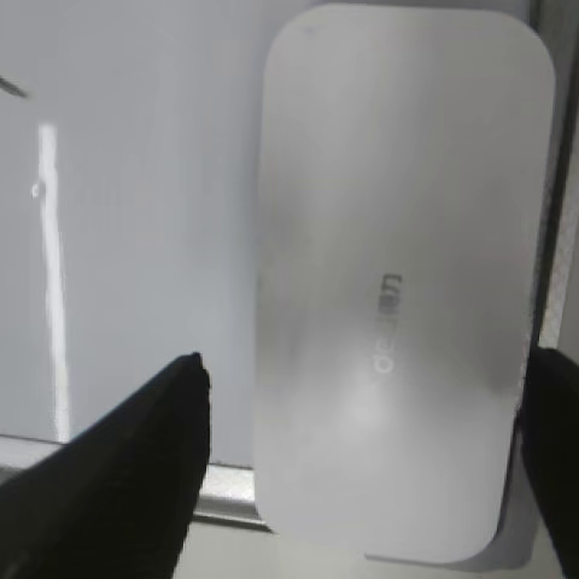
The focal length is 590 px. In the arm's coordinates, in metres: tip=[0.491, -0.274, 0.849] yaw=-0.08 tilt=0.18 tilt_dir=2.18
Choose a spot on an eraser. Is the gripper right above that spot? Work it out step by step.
Eraser: at (404, 276)
Spot straight below the gripper: (371, 354)
Offset right in the image ≈ 0.008 m
Offset up in the image ≈ 0.019 m
Image right, in the arm's axes = (cos(yaw), sin(yaw)) = (cos(-0.08), sin(-0.08)) = (0.997, -0.080)
Image up, in the arm's axes = (-sin(yaw), cos(yaw)) = (0.080, 0.997)
Move = offset right × image right + offset up × image up = 0.008 × (0.997, -0.080) + 0.019 × (0.080, 0.997) = (0.009, 0.018) m
Target = tip + move = (0.491, -0.274) + (0.009, 0.018) = (0.500, -0.256) m
Length of the move = √(0.009² + 0.018²) = 0.02012 m
Lined up (within 0.02 m)? 0.02012 ≥ 0.02, so no
